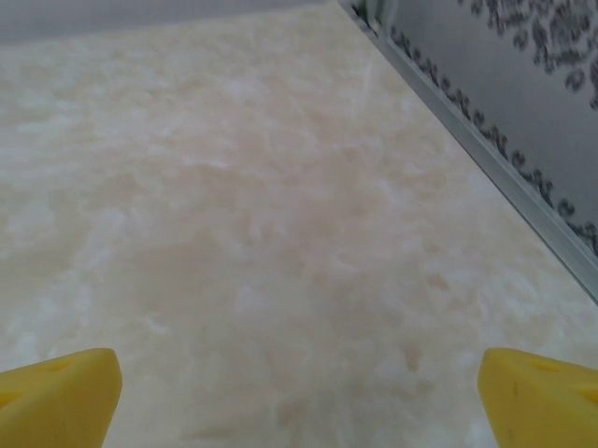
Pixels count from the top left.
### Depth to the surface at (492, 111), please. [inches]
12.9 inches.

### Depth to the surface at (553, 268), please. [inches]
8.8 inches.

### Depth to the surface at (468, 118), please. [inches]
12.8 inches.

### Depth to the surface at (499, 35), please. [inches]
13.9 inches.

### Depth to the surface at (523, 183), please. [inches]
10.4 inches.

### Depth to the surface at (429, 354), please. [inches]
7.4 inches.

